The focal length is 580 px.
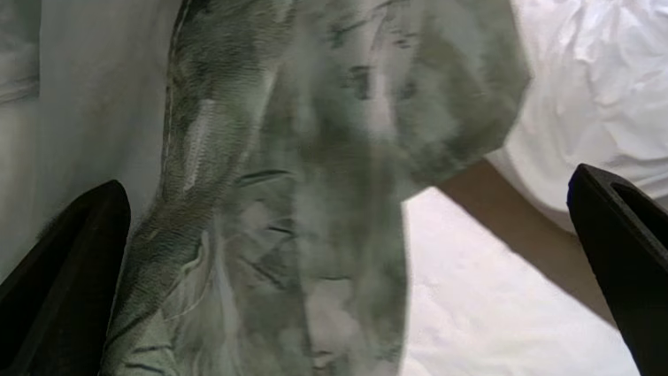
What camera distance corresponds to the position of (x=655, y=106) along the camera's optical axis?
0.953 m

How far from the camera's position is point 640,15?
952mm

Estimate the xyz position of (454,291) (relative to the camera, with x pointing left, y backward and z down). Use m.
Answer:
(-0.138, -0.662, 0.120)

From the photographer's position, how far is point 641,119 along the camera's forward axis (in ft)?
3.197

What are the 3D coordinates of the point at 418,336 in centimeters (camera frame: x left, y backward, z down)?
(-8.9, -60.8, 16.0)

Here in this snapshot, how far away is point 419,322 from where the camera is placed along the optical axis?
0.625 metres

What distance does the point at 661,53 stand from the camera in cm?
92.6

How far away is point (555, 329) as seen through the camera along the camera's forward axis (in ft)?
1.992

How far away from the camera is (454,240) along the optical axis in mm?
739

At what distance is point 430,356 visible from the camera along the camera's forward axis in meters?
0.589

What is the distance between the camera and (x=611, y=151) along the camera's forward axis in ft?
3.329
